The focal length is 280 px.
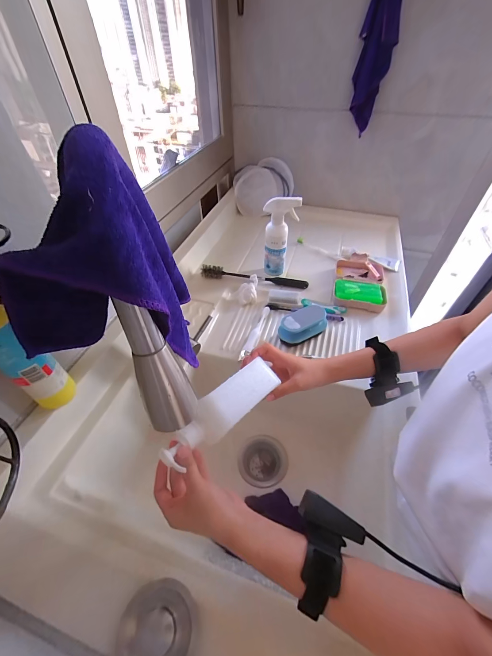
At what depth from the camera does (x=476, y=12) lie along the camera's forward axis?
720 mm

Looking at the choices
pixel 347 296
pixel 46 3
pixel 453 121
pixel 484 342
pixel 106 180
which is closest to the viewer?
pixel 106 180

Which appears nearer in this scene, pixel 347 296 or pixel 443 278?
pixel 347 296

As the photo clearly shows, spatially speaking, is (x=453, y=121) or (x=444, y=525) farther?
(x=453, y=121)

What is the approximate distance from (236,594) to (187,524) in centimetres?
11.3

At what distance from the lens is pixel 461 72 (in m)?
0.784

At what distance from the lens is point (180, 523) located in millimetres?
320

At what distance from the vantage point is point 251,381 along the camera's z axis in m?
0.399

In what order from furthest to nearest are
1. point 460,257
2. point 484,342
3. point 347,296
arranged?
point 460,257 > point 347,296 > point 484,342

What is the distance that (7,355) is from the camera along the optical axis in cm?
34.2

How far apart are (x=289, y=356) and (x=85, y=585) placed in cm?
38.7

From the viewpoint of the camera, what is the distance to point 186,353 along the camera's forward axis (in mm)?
303

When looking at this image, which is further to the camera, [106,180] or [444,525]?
[444,525]

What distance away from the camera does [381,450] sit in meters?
0.470

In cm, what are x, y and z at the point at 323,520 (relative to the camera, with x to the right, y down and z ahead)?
(8.7, 21.6, 31.3)

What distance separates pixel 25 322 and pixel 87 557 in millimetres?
315

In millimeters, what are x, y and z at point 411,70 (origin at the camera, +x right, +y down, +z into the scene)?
(447, -696, 751)

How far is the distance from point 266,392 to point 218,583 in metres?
0.235

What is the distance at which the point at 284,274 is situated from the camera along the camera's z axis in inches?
28.99

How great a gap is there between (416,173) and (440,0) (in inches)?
15.55

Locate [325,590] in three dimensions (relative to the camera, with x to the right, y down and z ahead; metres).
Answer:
(0.076, 0.249, 0.264)

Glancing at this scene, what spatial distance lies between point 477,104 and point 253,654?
1.321 m

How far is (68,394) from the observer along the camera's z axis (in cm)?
45.1
